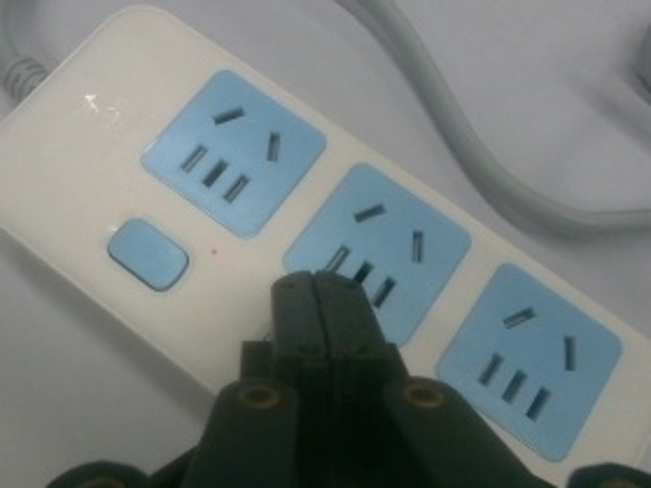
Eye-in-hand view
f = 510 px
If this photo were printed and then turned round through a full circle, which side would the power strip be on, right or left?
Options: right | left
left
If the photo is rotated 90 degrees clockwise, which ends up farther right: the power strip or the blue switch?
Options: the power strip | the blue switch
the power strip
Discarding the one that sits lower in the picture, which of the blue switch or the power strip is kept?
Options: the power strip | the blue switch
the power strip
